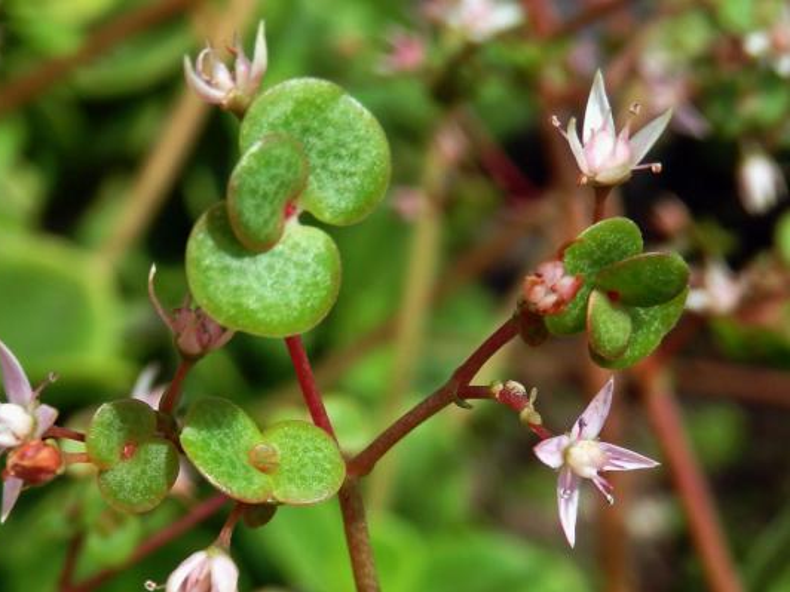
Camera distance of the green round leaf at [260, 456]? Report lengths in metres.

0.121m from the camera.

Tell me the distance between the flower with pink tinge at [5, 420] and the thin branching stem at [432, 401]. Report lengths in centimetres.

Roughly 2.6cm.

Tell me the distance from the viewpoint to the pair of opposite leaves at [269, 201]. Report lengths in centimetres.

Depth: 11.5cm.

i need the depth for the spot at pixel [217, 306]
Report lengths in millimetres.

Roughly 116mm.

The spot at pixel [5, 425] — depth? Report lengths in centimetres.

Around 12.5cm.

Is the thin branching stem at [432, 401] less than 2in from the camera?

No

